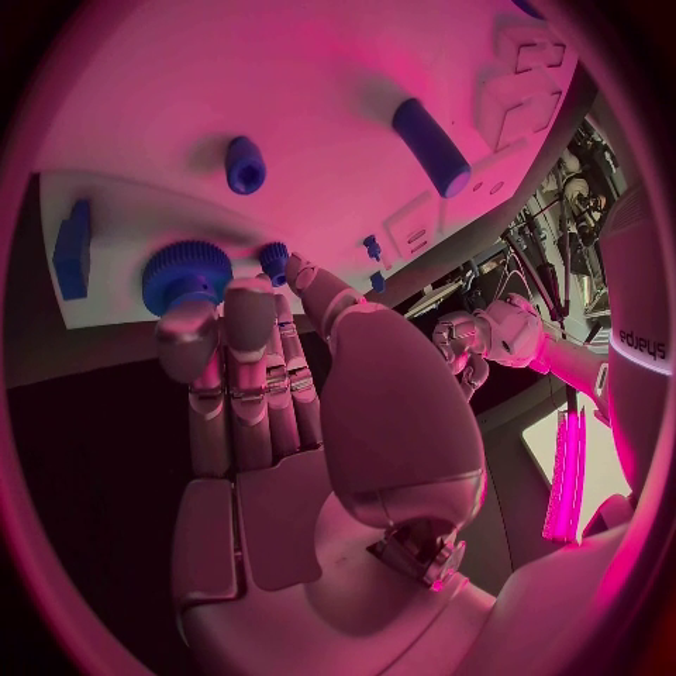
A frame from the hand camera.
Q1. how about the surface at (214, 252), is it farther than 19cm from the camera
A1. No

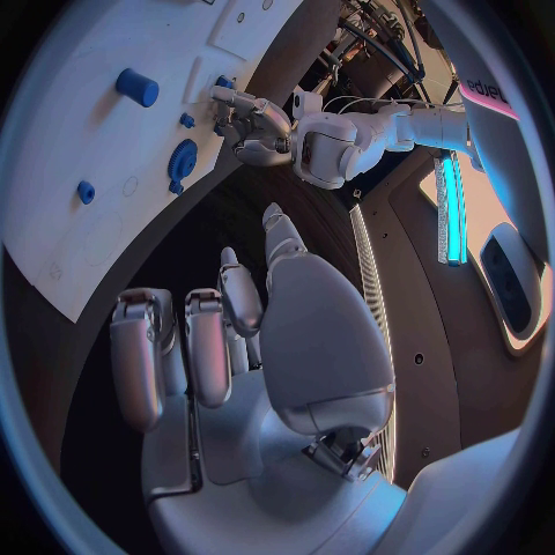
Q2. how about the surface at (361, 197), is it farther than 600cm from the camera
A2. No

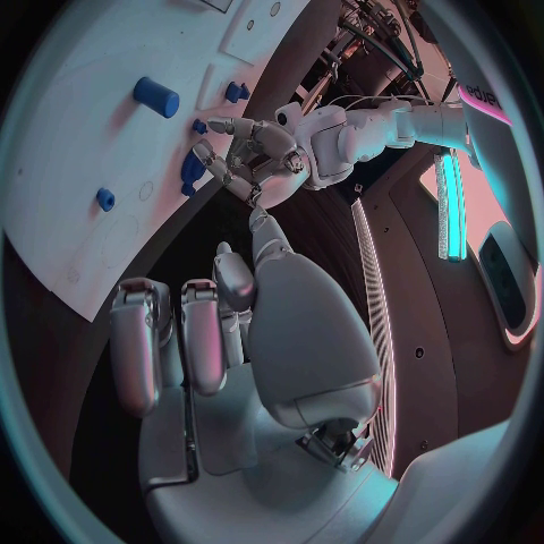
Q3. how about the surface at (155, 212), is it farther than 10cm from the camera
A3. Yes

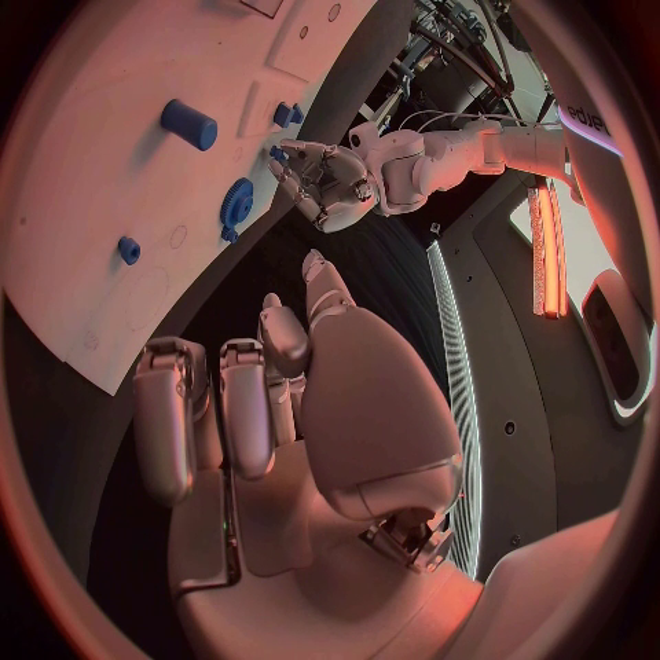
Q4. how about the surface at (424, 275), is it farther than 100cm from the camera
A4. Yes

